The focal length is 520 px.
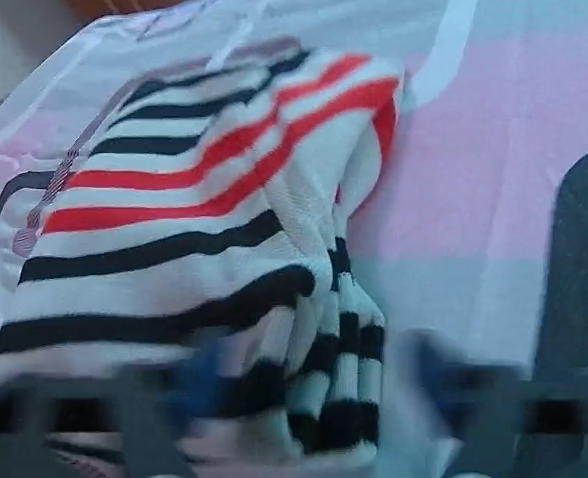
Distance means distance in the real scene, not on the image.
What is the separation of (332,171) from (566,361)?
13.6 cm

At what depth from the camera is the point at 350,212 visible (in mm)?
253

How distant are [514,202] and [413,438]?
11.4 cm

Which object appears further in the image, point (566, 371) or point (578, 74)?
point (578, 74)

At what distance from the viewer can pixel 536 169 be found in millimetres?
224

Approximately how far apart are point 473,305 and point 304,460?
0.096 m

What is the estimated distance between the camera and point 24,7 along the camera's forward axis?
1.562 metres

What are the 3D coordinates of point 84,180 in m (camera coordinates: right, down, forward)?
(-0.135, -0.036, 0.313)

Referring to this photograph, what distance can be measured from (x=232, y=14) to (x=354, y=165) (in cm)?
37.2

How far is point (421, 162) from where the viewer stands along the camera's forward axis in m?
0.264

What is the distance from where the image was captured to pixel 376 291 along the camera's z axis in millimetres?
227

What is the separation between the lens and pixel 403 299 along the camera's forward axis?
0.712 ft

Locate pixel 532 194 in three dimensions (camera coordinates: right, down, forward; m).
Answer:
(0.107, -0.020, 0.216)

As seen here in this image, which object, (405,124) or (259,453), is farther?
(405,124)

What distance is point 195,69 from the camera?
19.31 inches

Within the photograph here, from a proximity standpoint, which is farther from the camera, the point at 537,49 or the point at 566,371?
the point at 537,49

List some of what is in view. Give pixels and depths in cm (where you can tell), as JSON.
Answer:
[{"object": "sweater", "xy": [194, 198]}, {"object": "striped cuff", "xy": [341, 372], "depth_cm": 18.4}]

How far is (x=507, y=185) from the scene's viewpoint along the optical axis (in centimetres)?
22.6
